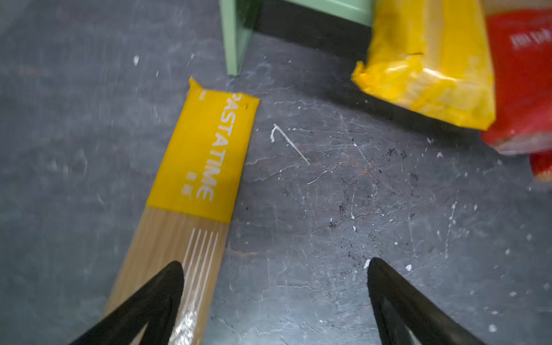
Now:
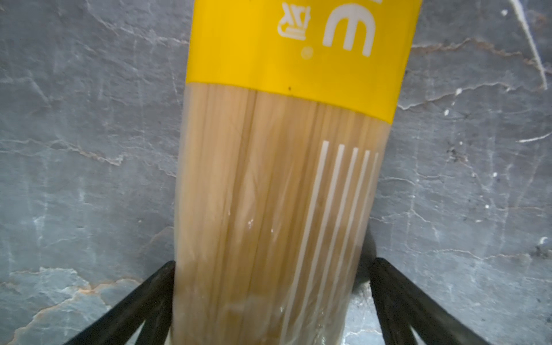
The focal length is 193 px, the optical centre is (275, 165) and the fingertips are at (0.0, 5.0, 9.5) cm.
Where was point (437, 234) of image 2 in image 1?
[290, 227]
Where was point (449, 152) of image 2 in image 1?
[284, 192]
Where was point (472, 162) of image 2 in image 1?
[293, 194]
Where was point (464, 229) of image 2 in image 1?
[300, 222]
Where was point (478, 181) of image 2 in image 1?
[298, 201]
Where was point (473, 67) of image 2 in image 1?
[283, 162]
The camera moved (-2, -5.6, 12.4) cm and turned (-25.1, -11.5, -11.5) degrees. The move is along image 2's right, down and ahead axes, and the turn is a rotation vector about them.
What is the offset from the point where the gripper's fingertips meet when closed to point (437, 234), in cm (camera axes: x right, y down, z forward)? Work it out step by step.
Same point in image 1: (290, 227)
Lens distortion: small
With the camera's turn undone = (290, 227) rotated by (25.1, 11.5, 11.5) degrees = (325, 147)
Disparity in x = 325 − 437 = -112 px
Pixels from centre = 325 − 275 = 50 px
Depth = (focal length × move right − pixels from centre × move ahead) ÷ disparity = (193 × (-2) − 50 × 12.4) ÷ (-112) = (-386 − 620) ÷ (-112) = -1006 ÷ (-112) = 9.0 cm
Right of the camera ≈ 7.6 cm
Down from the camera ≈ 3.0 cm
From the fingertips = (right, down, depth) − fingertips = (7.6, 3.0, 9.0) − (0.0, 5.0, 9.5) = (7.6, -2.0, -0.5) cm
Between the fingers? no
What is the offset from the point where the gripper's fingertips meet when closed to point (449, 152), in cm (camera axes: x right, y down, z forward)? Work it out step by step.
Same point in image 1: (284, 192)
Lens distortion: small
With the camera's turn undone = (284, 192) rotated by (25.1, 11.5, 11.5) degrees = (328, 111)
Disparity in x = 328 − 449 = -121 px
Pixels from centre = 328 − 275 = 53 px
Depth = (focal length × move right − pixels from centre × move ahead) ÷ disparity = (193 × (-2) − 53 × 12.4) ÷ (-121) = (-386 − 657.2) ÷ (-121) = -1043.2 ÷ (-121) = 8.6 cm
Right of the camera = (x − centre x) × depth ÷ focal length = (449 − 275) × 8.6 ÷ 193 = 7.8 cm
Down from the camera = (y − centre y) × depth ÷ focal length = (152 − 165) × 8.6 ÷ 193 = -0.6 cm
From the fingertips = (right, down, depth) − fingertips = (7.8, -0.6, 8.6) − (0.0, 5.0, 9.5) = (7.8, -5.6, -0.9) cm
Between the fingers? no
